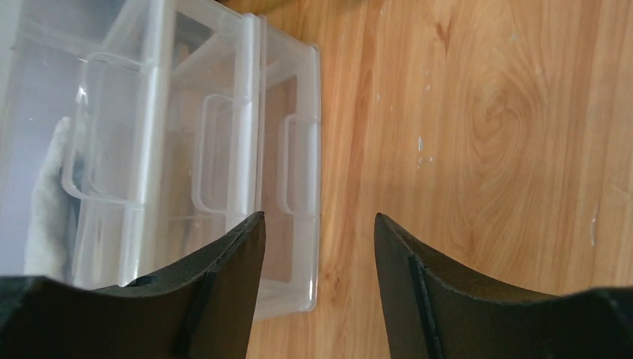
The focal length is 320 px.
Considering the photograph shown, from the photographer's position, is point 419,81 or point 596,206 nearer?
point 596,206

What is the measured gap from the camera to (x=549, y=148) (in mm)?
163

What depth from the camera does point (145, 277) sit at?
0.254 ft

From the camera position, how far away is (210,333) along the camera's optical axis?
2.87 inches

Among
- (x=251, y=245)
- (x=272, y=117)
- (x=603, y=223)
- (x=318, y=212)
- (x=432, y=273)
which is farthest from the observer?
(x=272, y=117)

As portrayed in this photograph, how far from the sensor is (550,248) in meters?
0.157

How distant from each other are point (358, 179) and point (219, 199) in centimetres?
10.3

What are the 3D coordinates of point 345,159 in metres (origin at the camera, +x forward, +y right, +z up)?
(0.262, 0.019, 0.018)

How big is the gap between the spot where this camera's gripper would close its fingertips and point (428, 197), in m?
0.091

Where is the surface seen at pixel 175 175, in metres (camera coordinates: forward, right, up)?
(0.195, -0.089, 0.004)

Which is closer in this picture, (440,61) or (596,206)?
(596,206)

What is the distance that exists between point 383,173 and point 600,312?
0.662 ft

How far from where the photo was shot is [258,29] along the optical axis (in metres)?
0.252

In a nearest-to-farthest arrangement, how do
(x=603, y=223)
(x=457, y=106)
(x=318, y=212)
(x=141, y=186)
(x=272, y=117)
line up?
1. (x=603, y=223)
2. (x=141, y=186)
3. (x=457, y=106)
4. (x=318, y=212)
5. (x=272, y=117)

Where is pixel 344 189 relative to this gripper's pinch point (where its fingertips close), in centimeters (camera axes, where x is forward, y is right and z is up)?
(10.9, 1.9, 1.2)

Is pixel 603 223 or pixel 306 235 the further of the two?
pixel 306 235

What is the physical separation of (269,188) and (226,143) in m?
0.108

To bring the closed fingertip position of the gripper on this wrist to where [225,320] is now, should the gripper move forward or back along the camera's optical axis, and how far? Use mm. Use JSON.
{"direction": "back", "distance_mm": 65}

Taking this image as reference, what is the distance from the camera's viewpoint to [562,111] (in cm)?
16.1

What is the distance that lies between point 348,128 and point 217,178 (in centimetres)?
11.2

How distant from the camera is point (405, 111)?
22.7 cm

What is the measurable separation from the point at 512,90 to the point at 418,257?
0.137 m

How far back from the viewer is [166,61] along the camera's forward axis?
0.197m

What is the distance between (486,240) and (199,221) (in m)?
0.171

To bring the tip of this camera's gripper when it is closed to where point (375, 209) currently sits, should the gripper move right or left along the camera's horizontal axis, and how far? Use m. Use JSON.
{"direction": "right", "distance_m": 0.040}

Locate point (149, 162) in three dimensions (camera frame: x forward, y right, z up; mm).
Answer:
(184, -99, 11)

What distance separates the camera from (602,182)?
0.146 meters
